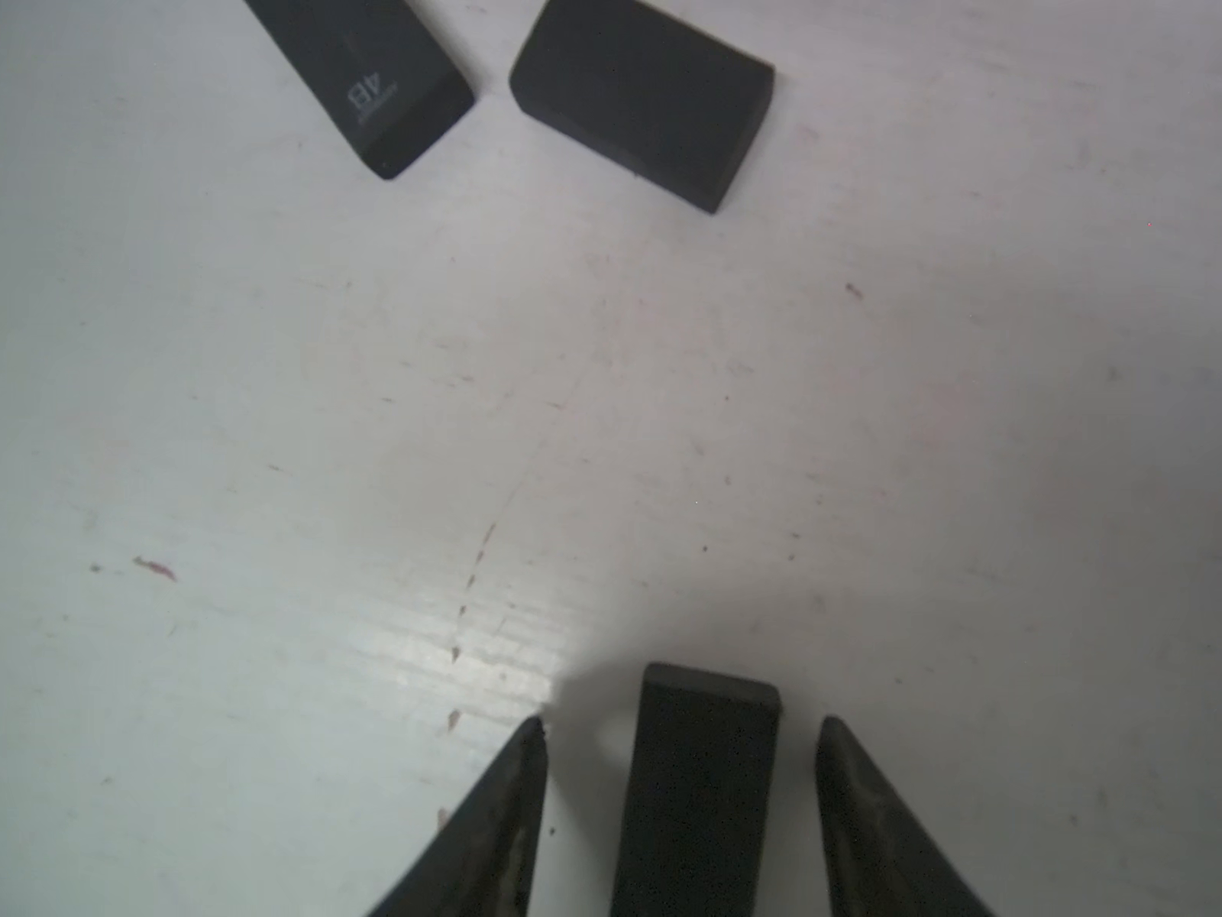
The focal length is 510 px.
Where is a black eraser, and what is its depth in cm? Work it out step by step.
Pixel: (694, 816)
Edges: (627, 788), (766, 808)
Apparent size = sqrt((766 - 627)**2 + (808 - 788)**2) = 140 px
Physical size ~ 2.4 cm
Depth = focal length * physical size / apparent size = 510 * 2.4 / 140 = 8.7 cm
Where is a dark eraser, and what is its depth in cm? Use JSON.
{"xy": [623, 78], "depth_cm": 9.4}
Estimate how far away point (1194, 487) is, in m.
0.09
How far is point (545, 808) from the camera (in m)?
0.10
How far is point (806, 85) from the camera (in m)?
0.10
